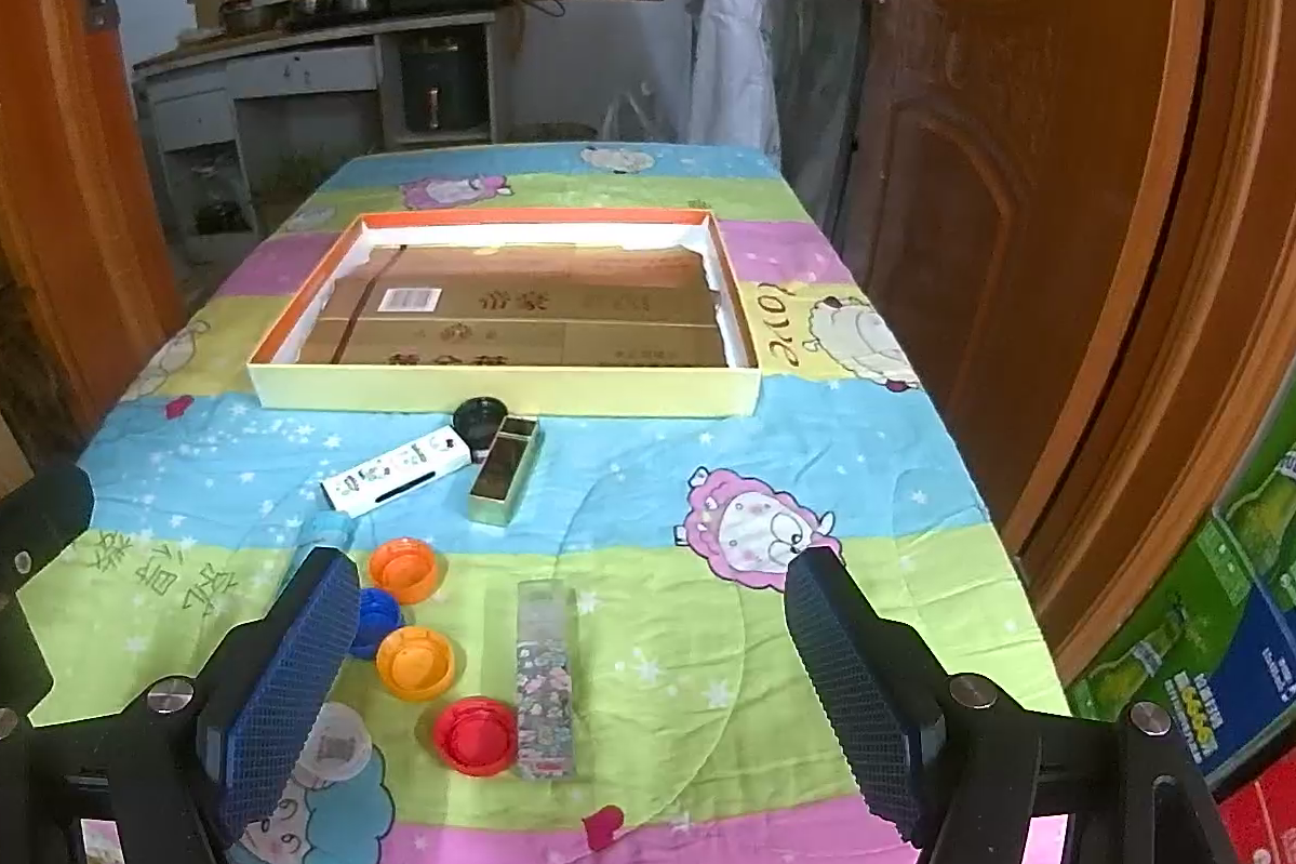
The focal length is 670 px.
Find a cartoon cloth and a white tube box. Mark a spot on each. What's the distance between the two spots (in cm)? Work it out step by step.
Cartoon cloth: at (804, 457), depth ≈ 33.8 cm
White tube box: at (397, 481), depth ≈ 31.9 cm
Gap in the image plane ≈ 20.9 cm
Depth gap = 33.8 - 31.9 = 1.9 cm
Total distance = √(gap in the image plane² + depth gap²) = √(20.9² + 1.9²) = 21.0 cm
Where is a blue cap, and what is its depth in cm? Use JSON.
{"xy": [377, 609], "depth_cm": 25.3}
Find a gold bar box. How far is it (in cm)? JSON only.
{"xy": [505, 469], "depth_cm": 31.5}
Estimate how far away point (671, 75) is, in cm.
209.8
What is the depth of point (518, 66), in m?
2.084
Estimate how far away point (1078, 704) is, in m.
0.529
